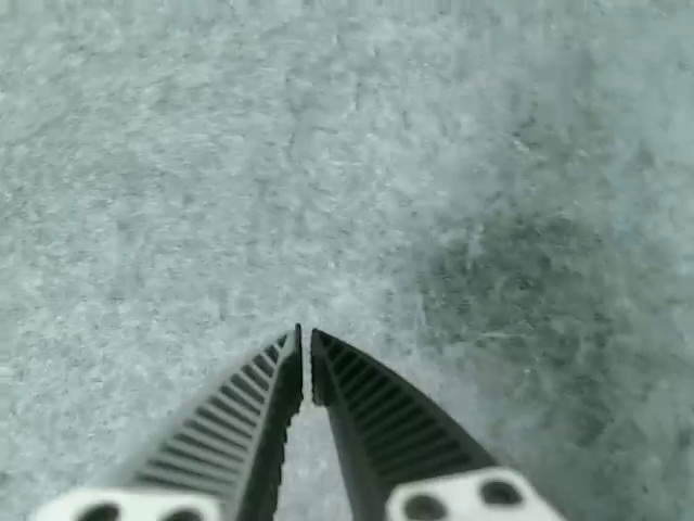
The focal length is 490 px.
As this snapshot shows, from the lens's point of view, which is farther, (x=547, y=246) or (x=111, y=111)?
(x=111, y=111)

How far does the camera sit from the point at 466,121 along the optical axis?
0.757 feet

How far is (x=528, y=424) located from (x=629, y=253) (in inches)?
3.43

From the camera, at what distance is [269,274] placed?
9.02 inches

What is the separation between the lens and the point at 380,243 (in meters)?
0.226

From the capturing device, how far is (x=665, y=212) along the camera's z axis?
217 millimetres

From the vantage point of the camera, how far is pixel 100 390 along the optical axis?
0.751 feet

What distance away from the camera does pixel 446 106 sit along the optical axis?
0.233 m

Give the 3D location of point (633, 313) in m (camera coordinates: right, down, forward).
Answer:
(0.124, 0.022, 0.212)

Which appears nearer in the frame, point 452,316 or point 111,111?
point 452,316

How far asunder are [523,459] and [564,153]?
5.37 inches

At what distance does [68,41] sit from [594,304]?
0.287m

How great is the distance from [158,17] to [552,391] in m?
0.260

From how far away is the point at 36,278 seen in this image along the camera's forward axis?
23.9cm

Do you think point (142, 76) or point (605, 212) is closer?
point (605, 212)

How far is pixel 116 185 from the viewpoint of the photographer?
0.241 meters

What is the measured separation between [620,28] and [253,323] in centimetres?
22.0

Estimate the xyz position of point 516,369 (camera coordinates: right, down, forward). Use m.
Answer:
(0.074, 0.047, 0.213)

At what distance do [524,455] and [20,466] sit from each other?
0.229 meters

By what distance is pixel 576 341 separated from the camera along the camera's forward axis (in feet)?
0.698

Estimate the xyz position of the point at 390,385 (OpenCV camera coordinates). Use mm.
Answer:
(10, 27, 107)
